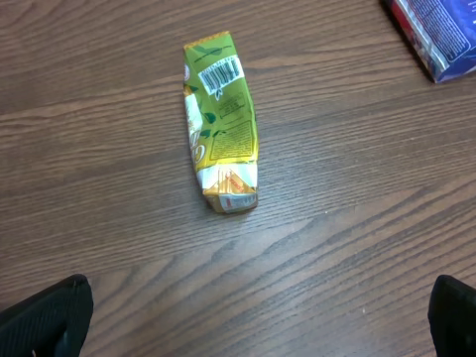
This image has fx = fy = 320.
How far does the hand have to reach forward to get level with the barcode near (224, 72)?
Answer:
Around 0.179 meters.
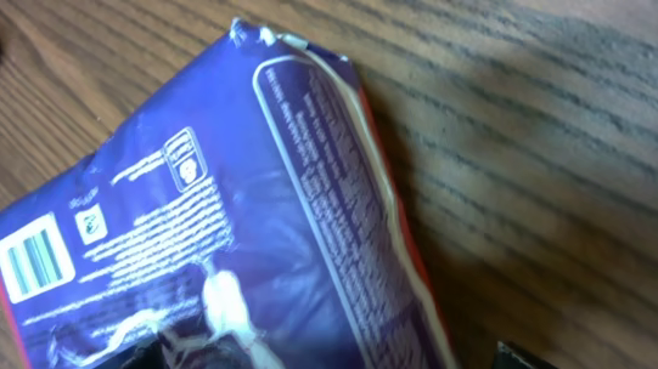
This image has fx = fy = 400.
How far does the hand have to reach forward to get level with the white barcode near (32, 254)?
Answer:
Around 0.021 meters.
